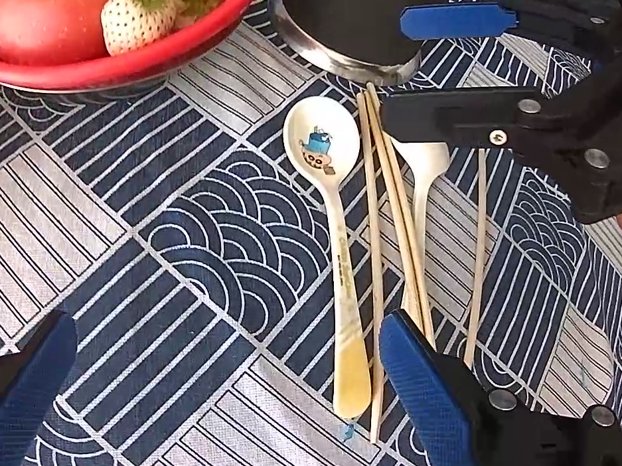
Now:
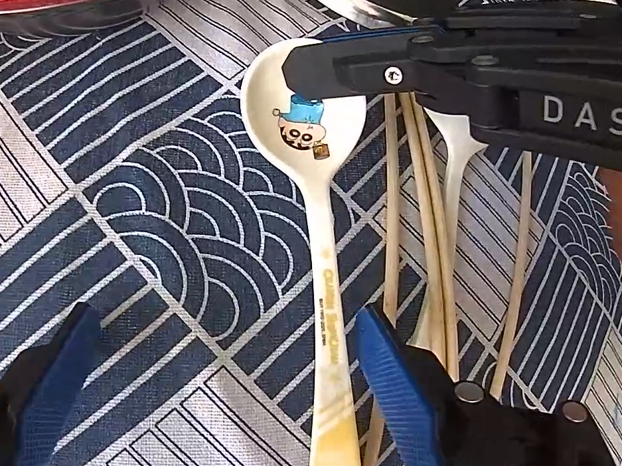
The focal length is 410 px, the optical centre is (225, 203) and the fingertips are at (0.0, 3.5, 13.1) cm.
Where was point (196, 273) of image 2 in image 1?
[234, 288]
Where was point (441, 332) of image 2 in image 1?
[418, 318]
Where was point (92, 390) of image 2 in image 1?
[164, 383]
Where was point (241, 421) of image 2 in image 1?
[278, 394]
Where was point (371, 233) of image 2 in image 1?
[360, 246]
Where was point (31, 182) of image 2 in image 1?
[94, 227]
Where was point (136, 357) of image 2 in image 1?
[196, 354]
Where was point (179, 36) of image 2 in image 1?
[195, 99]
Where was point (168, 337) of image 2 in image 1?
[218, 337]
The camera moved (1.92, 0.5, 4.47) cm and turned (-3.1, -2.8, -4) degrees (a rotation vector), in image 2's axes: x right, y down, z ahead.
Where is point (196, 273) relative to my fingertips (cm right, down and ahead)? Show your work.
In image 1: (234, 288)
Lens distortion: small
Corrected for the turn = (234, 288) rotated by (3.1, 2.8, 4) degrees = (249, 266)
Parallax in x = 249 - 196 = 53 px
Pixels from centre = 249 - 225 = 24 px
Depth = (focal length * move right - pixels from centre * move ahead) / parallax = (410 * 1.92 - 24 * 4.47) / 53 = (787.2 - 107.28) / 53 = 679.92 / 53 = 12.8 cm
Right of the camera = (x - centre x) * depth / focal length = (196 - 225) * 12.8 / 410 = -0.9 cm
Down from the camera = (y - centre y) * depth / focal length = (273 - 203) * 12.8 / 410 = 2.2 cm
From the fingertips = (right, down, depth) - fingertips = (-0.9, 2.2, 12.8) - (0.0, 3.5, 13.1) = (-0.9, -1.3, -0.3) cm
Between the fingers? maybe
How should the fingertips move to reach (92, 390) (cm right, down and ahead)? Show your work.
In image 1: (164, 383)
Lens distortion: too large to triangulate
Estimated depth: about 11.1 cm
Right of the camera: about -4.1 cm
Down from the camera: about 5.7 cm
From the fingertips = (right, down, depth) - fingertips = (-4.1, 5.7, 11.1) - (0.0, 3.5, 13.1) = (-4.1, 2.2, -2.0) cm
Between the fingers? maybe
